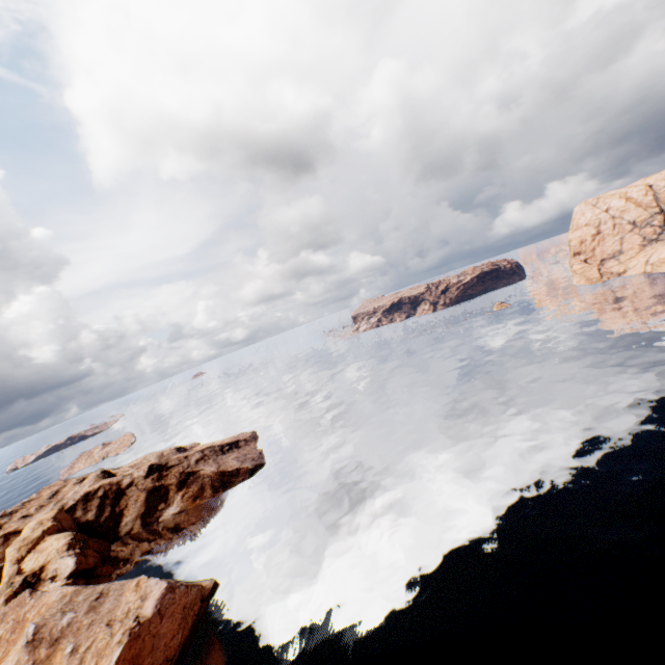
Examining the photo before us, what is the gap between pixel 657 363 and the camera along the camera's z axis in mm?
53531

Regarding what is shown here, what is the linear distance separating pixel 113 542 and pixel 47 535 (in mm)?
10756

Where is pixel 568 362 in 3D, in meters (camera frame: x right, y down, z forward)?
(46.21, 5.79, 65.00)

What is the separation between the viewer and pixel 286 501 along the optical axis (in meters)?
53.7

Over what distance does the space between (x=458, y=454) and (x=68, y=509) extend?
233 feet

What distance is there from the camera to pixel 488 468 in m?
44.0

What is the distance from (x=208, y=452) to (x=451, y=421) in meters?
51.2

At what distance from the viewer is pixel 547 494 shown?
120ft

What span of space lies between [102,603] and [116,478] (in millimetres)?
35968

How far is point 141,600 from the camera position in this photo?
106ft

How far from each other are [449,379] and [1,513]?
98017mm

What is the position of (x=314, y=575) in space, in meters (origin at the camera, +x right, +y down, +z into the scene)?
(-2.04, 27.23, 37.31)

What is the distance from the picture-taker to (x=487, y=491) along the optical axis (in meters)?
39.9

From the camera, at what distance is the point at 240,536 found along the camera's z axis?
4903cm

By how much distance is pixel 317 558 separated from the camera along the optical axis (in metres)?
39.5

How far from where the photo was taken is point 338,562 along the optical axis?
37781 millimetres

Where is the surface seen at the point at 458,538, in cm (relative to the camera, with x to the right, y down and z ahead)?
(1331, 2175, 3506)

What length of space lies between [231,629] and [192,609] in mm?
4523

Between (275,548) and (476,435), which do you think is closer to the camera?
(275,548)

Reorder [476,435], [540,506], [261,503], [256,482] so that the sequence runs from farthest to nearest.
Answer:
[256,482], [261,503], [476,435], [540,506]

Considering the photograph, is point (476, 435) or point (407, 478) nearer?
point (407, 478)

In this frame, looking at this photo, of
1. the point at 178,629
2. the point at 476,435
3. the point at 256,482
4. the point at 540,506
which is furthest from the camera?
the point at 256,482

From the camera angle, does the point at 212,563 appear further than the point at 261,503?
No
